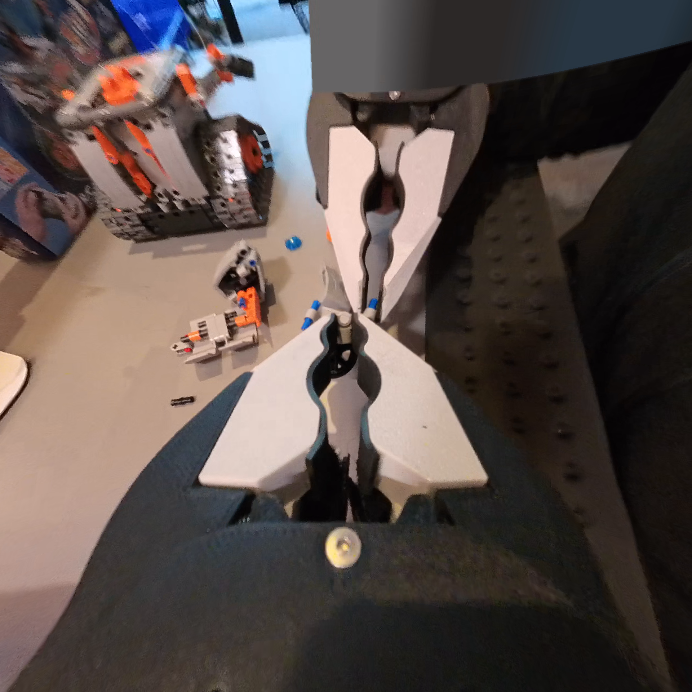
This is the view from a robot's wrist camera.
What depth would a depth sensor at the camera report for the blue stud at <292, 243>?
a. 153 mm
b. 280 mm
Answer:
b. 280 mm
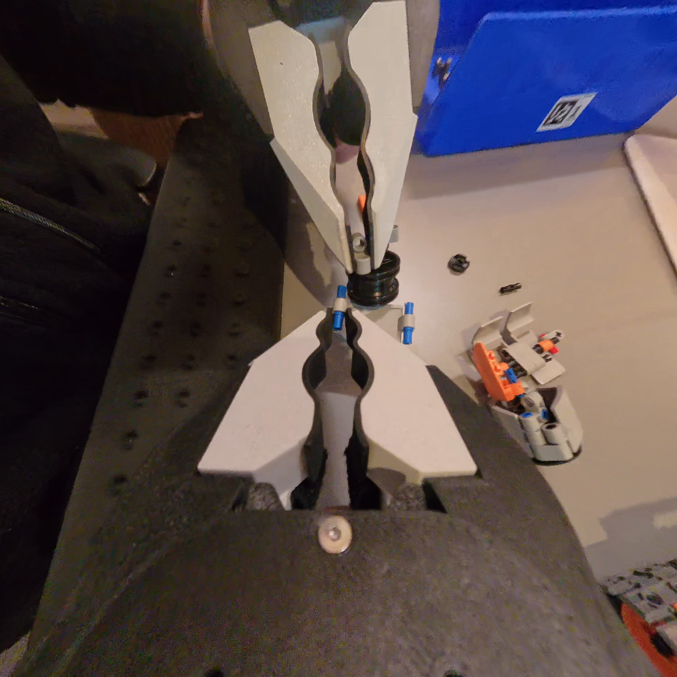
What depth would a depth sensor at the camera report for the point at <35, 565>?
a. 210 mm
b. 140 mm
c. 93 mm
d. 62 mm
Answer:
b. 140 mm
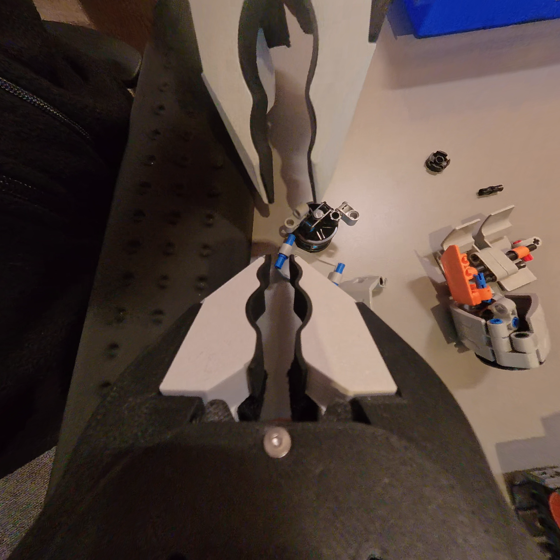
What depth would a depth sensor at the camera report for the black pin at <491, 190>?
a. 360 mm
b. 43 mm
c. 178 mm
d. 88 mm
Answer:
c. 178 mm
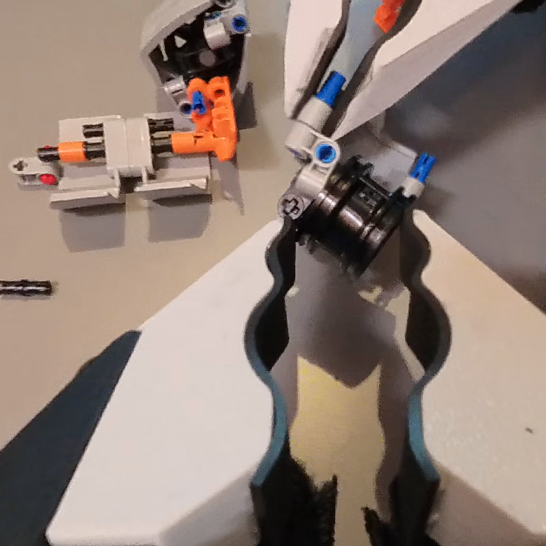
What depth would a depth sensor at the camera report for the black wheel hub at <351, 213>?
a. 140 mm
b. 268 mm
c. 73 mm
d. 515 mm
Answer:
a. 140 mm
